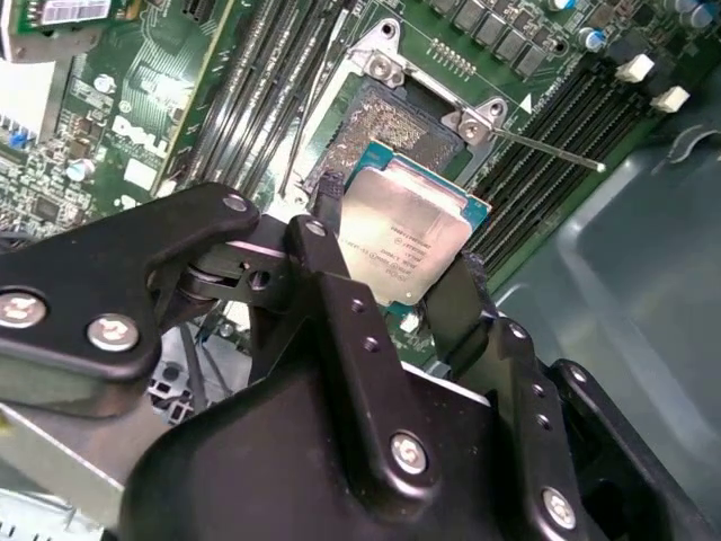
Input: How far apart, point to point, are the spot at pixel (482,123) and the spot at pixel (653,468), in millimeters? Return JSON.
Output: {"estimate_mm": 142}
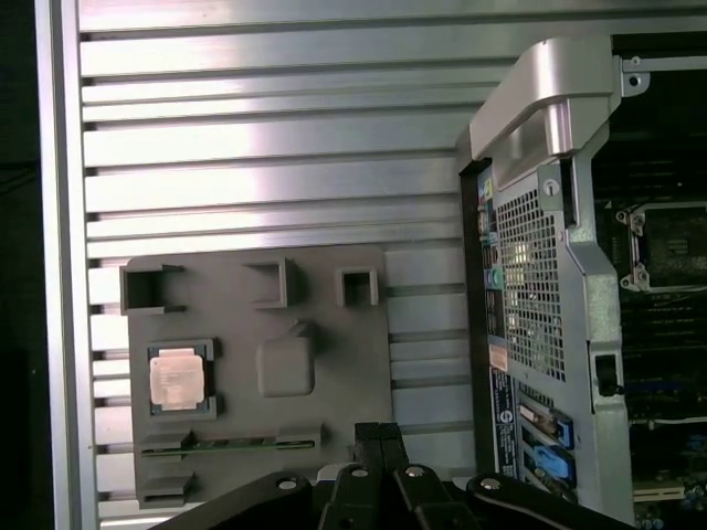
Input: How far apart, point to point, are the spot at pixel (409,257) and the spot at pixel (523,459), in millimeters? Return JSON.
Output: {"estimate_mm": 189}
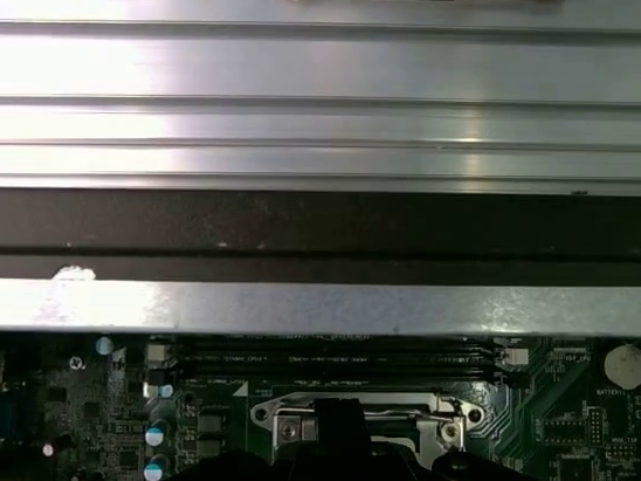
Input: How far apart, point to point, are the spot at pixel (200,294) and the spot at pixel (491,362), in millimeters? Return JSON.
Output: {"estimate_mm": 175}
